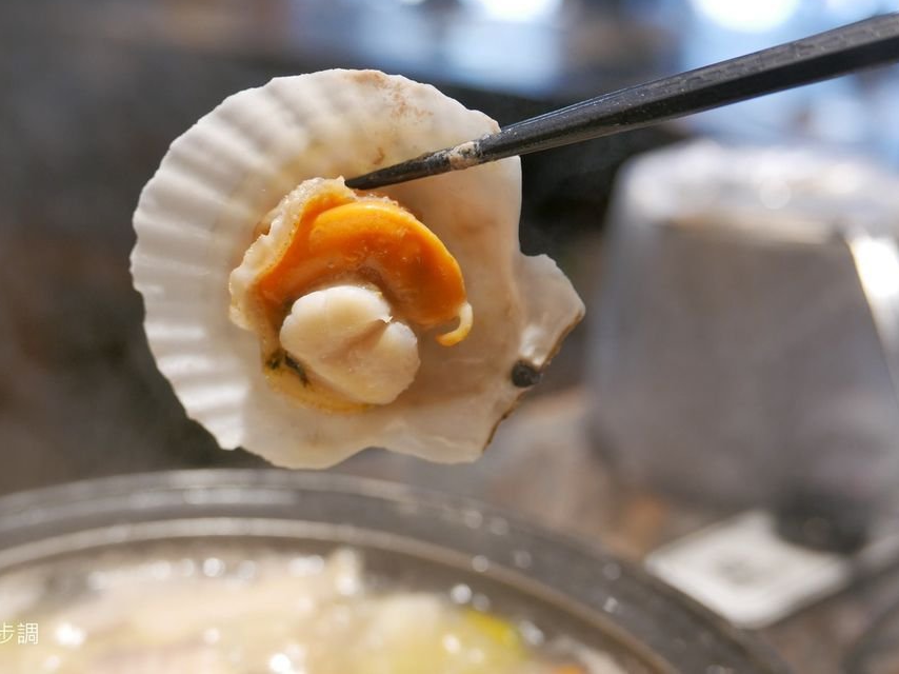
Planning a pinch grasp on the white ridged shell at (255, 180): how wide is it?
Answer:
About 2.5 in
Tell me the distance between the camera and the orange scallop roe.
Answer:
About 8.7 in
